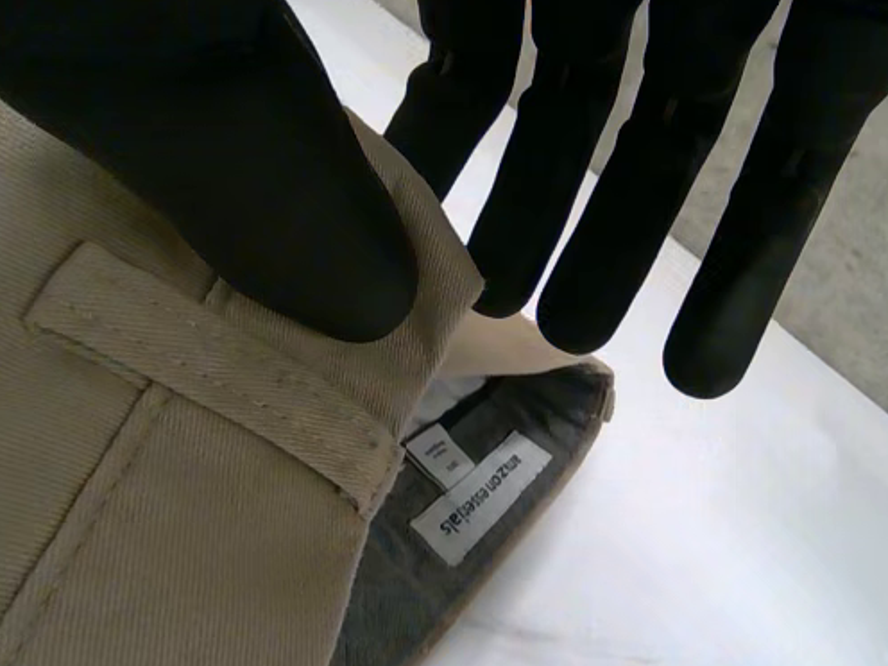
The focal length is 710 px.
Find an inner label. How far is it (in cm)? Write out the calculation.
Pixel: (477, 512)
Edge pixels: (465, 477), (503, 515)
Span in pixels = √((503 - 465)² + (515 - 477)²) = 54 px
Physical span ≈ 1.7 cm
Distance = focal length × physical span / span in pixels = 710 × 1.7 / 54 = 22.4 cm
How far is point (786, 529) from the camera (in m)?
0.329
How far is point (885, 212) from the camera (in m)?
0.559
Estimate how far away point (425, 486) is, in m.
0.222
